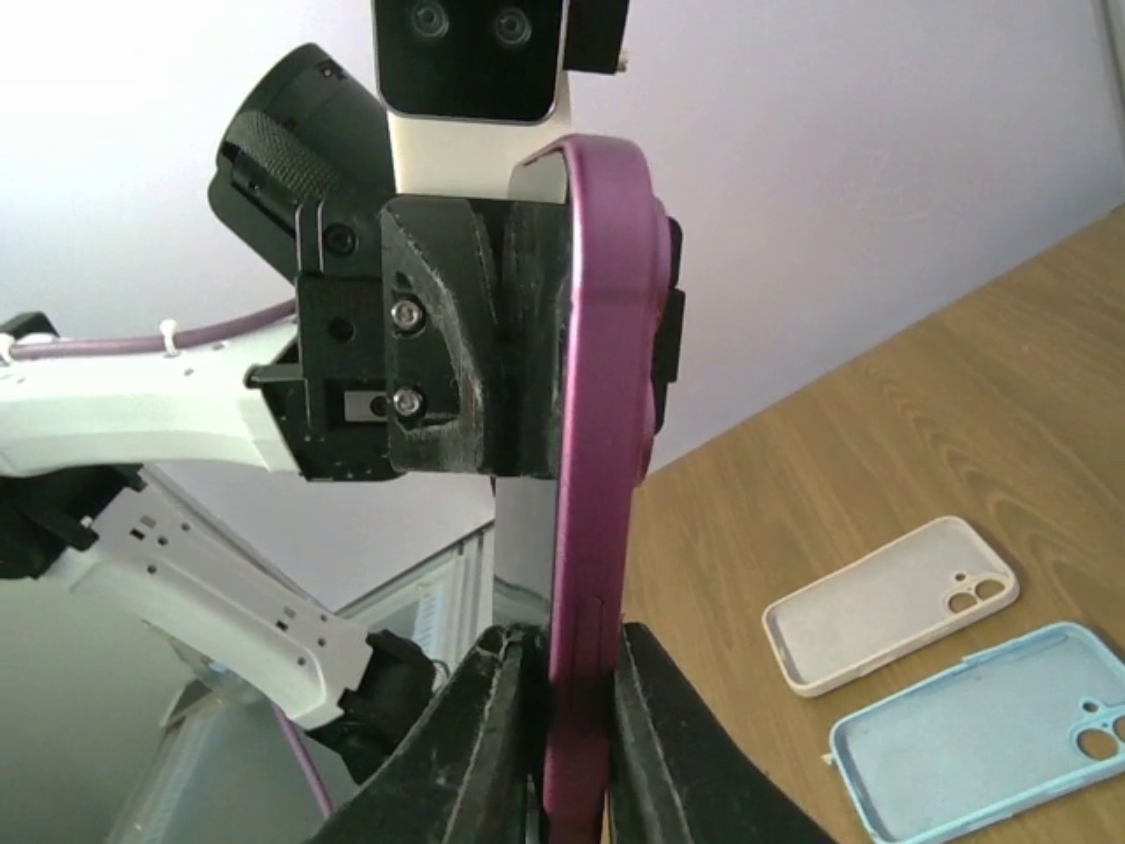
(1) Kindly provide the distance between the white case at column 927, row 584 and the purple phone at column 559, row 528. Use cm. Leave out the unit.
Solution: 44.6
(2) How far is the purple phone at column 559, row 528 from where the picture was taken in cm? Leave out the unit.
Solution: 7.2
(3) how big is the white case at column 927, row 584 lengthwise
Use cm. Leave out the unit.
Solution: 15.2
